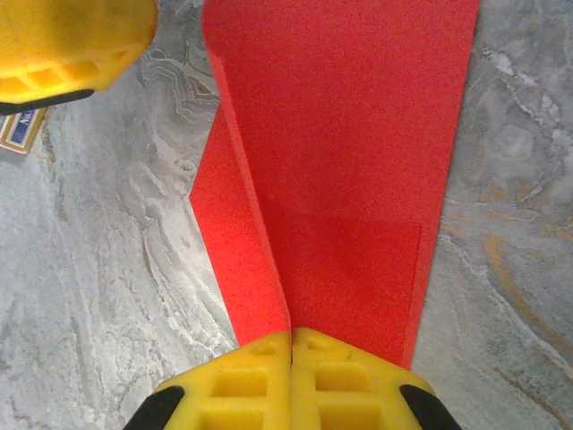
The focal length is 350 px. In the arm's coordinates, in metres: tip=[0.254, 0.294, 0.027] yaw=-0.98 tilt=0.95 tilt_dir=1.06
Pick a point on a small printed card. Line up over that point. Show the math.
Small printed card: at (19, 129)
Going straight down, the gripper lands at: (310, 347)
Offset right in the picture ≈ -0.222 m
Offset up in the picture ≈ 0.152 m
Picture right, in the arm's axes = (cos(yaw), sin(yaw)) = (cos(-0.98), sin(-0.98)) = (0.557, -0.830)
Picture up, in the arm's axes = (-sin(yaw), cos(yaw)) = (0.830, 0.557)
Move = offset right · picture right + offset up · picture up = -0.222 · (0.557, -0.830) + 0.152 · (0.830, 0.557) = (0.003, 0.269) m
New position = tip + move = (0.254, 0.294) + (0.003, 0.269) = (0.257, 0.563) m
Distance to move = √(0.003² + 0.269²) = 0.269 m
Lined up to begin with (within 0.02 m)? 0.269 ≥ 0.02, so no
